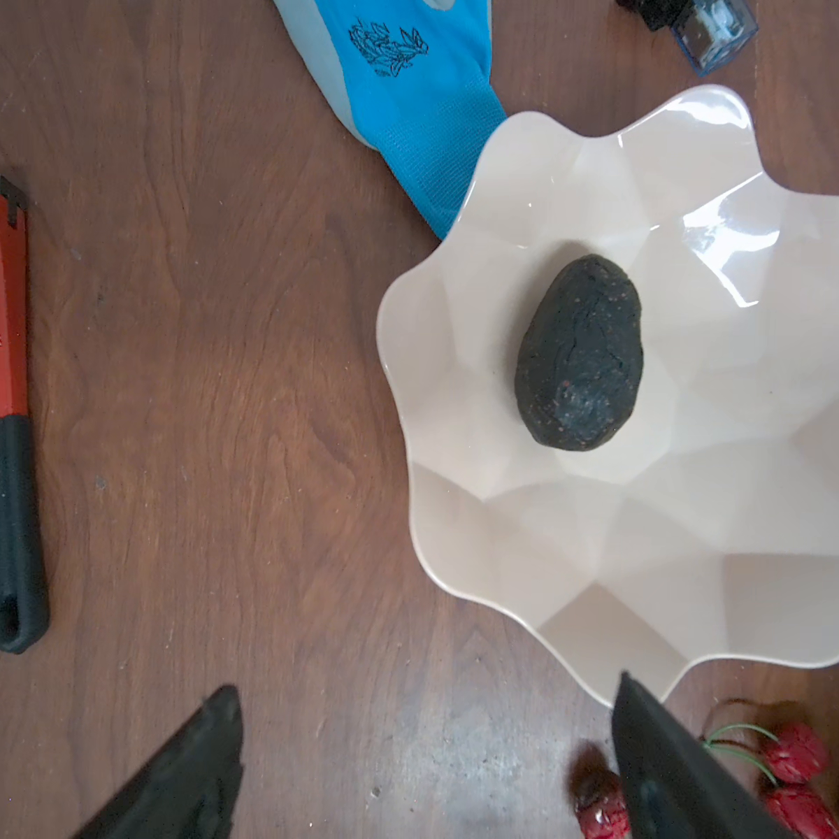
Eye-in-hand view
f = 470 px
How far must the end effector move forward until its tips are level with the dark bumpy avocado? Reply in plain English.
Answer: Approximately 137mm.
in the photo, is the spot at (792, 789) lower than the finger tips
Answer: Yes.
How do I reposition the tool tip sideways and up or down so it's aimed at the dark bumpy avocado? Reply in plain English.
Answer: 68mm right and 22mm up, roughly.
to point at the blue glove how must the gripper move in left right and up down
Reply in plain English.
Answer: Just 15mm left and 145mm up.
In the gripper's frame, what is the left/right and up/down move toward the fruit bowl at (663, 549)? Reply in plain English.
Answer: It's 120mm right and 68mm down.
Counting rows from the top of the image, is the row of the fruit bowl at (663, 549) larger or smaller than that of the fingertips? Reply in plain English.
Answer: The row number is smaller for the fruit bowl at (663, 549).
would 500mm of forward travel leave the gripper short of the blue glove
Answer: No
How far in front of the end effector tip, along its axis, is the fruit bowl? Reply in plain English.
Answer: About 127mm, forward only.
